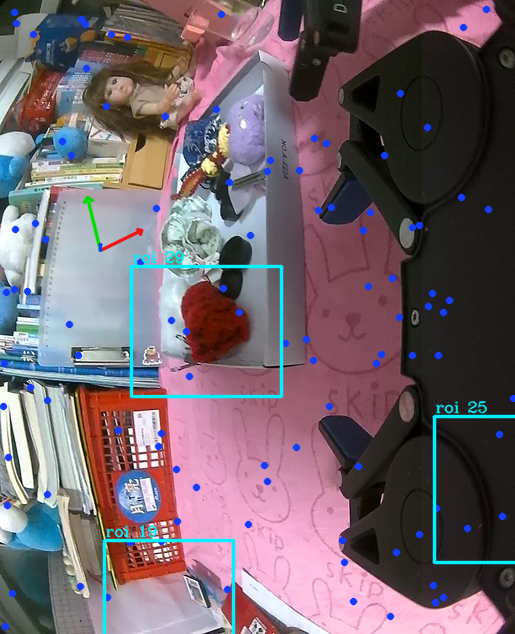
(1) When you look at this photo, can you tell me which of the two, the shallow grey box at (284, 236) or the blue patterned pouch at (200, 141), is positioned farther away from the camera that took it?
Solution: the blue patterned pouch
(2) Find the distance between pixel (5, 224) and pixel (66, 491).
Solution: 20.5 in
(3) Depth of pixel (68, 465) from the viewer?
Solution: 14.0 in
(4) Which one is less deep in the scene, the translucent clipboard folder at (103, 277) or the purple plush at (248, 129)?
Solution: the purple plush
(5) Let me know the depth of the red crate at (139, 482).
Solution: 16.5 in
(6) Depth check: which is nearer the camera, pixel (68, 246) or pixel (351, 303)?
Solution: pixel (351, 303)
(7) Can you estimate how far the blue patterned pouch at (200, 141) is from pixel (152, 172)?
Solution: 10.9 in
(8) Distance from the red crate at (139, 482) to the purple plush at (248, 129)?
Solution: 20.4 in
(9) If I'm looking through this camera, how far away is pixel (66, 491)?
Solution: 13.4 in
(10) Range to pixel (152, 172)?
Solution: 20.7 in
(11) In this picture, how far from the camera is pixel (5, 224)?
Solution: 16.9 in
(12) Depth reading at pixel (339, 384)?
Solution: 6.8 in
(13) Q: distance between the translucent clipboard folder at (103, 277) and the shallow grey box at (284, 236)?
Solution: 14.8 in
